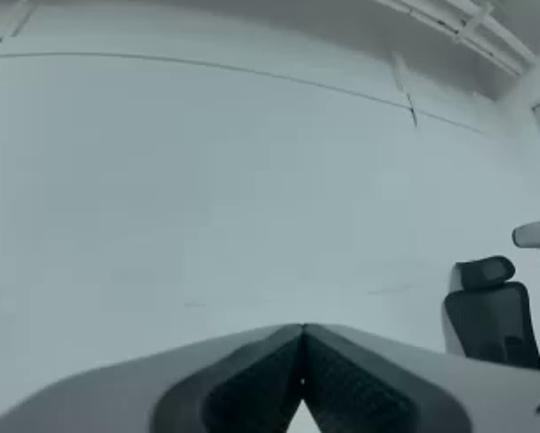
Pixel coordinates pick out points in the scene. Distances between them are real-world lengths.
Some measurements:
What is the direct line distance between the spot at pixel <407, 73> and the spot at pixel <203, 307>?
roughly 187.9 centimetres
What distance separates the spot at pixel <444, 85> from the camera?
roughly 167.9 centimetres
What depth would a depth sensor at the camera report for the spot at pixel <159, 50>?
roughly 107.6 centimetres
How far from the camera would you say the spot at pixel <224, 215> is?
roughly 96.0 centimetres
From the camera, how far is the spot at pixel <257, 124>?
roughly 110.3 centimetres
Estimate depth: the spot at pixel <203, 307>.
roughly 85.6 centimetres
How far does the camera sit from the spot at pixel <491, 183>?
roughly 148.3 centimetres
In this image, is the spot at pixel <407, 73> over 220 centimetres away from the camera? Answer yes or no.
no
